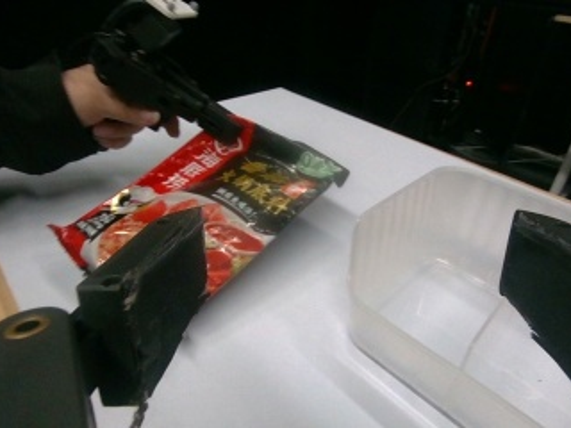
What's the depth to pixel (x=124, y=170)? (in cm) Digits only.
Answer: 47.2
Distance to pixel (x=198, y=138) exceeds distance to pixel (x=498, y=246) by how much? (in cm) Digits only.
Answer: 9.0
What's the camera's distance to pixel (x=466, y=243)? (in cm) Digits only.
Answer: 31.8
